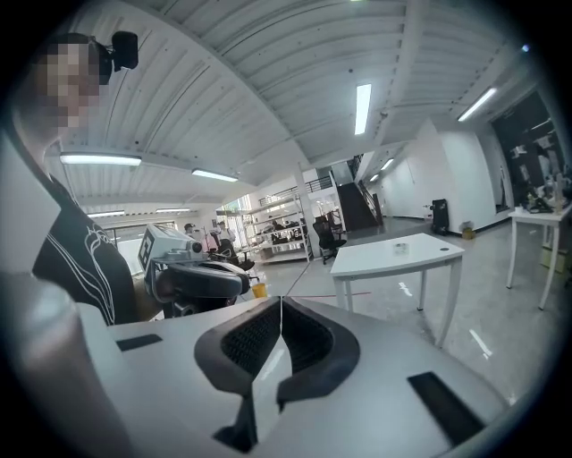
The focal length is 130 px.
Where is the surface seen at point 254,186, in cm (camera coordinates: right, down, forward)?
(-98.3, -141.4, 421.0)

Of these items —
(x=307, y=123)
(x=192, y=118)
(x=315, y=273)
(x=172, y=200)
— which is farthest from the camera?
(x=172, y=200)

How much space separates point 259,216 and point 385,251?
152.56 inches

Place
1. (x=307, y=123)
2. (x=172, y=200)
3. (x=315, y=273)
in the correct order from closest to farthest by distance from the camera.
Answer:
(x=307, y=123) < (x=315, y=273) < (x=172, y=200)

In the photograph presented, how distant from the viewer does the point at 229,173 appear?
3184 mm

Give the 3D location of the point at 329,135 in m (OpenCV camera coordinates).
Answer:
(0.968, -2.048, 2.499)

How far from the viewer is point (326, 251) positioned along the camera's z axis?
3.52 metres

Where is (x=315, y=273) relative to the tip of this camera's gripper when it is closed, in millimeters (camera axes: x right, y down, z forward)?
(624, 823, 2528)

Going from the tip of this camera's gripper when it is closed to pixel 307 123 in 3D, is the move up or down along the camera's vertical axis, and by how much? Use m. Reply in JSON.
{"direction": "up", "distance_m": 1.954}

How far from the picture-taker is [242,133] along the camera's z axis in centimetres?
193.6

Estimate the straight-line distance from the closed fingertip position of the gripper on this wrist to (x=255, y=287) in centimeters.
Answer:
200.5

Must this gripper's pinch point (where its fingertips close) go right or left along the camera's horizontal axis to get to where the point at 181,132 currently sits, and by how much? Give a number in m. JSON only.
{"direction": "left", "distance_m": 1.494}

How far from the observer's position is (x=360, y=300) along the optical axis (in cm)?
143.9

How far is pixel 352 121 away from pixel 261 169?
2.48 metres

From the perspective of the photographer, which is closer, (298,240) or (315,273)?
(315,273)

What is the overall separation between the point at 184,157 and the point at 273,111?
5.899 ft

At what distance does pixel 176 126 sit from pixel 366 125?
11.319 ft

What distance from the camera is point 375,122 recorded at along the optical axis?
2.04m

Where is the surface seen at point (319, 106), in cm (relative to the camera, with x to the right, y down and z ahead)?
(54.3, -191.8, 163.7)

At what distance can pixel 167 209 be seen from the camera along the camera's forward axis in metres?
3.51

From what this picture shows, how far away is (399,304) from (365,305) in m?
0.40

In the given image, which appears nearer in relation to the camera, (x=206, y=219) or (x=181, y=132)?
(x=181, y=132)

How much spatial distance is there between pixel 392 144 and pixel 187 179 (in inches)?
206.07

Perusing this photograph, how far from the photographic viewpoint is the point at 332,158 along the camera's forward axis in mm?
3295

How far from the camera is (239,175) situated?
11.482 feet

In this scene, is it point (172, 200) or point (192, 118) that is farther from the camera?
point (172, 200)

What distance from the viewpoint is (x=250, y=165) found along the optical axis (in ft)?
10.27
